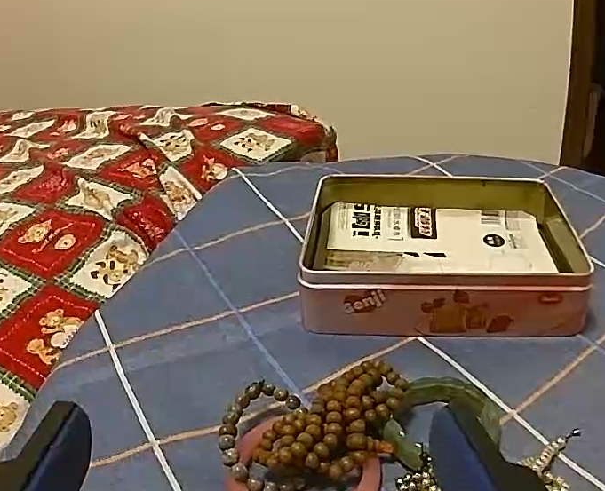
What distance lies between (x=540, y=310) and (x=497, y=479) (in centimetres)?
27.5

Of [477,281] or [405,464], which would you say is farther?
[477,281]

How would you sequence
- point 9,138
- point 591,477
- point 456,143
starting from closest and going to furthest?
1. point 591,477
2. point 9,138
3. point 456,143

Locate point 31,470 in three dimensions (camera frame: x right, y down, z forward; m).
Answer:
(-0.047, 0.039, 0.082)

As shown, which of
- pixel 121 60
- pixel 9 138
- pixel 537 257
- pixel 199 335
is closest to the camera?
pixel 199 335

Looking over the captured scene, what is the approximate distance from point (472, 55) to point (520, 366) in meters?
1.326

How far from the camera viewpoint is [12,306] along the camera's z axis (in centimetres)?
40.2

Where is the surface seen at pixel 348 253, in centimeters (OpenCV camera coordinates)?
(3.8, 0.6, 44.4)

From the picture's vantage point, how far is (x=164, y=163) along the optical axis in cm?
59.5

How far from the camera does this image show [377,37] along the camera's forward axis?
1.506 m

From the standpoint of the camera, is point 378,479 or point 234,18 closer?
point 378,479

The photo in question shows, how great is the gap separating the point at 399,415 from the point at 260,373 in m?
0.090

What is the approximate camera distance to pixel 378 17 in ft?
4.828

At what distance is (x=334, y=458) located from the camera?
0.847 ft

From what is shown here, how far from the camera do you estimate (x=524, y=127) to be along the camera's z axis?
1.500 meters

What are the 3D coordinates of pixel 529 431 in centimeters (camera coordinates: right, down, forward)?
(13.0, 10.3, 27.7)

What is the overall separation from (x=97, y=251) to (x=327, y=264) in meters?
0.208

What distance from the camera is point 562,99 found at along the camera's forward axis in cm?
141.4

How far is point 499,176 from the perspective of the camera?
543 millimetres

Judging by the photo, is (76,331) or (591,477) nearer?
(591,477)

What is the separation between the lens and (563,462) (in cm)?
25.4

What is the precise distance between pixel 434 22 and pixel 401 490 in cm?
143.4

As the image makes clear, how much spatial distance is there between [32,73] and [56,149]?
5.053 ft
